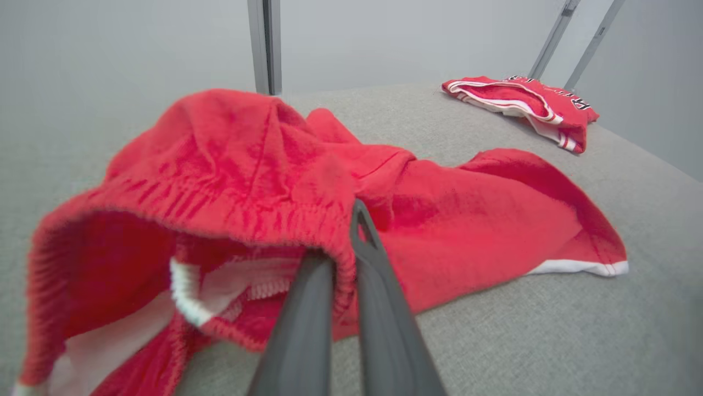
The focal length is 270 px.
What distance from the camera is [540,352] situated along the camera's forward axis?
15.1cm

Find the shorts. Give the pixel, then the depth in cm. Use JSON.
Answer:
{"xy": [439, 220], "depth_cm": 18.0}

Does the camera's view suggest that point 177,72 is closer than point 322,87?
Yes

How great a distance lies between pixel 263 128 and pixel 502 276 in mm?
169

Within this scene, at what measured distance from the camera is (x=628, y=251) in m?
0.219

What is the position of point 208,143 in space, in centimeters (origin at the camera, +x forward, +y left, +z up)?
(8.9, 4.7, 1.5)

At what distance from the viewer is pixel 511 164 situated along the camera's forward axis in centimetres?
21.6

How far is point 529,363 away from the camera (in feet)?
0.482

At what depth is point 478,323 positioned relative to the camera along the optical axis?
15.9 cm

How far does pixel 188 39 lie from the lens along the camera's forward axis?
50.9 centimetres

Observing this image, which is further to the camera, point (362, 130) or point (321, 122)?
point (362, 130)

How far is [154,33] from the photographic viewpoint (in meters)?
0.477

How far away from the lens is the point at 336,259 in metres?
0.073

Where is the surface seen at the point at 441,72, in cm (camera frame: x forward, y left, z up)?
(86.1, -28.6, 37.0)

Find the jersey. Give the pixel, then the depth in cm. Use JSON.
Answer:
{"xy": [522, 102], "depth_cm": 36.9}

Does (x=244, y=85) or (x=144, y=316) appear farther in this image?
(x=244, y=85)

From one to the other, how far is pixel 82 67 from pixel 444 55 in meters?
0.864

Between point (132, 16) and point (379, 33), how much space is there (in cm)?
51.8

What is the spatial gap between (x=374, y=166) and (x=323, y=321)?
0.124m
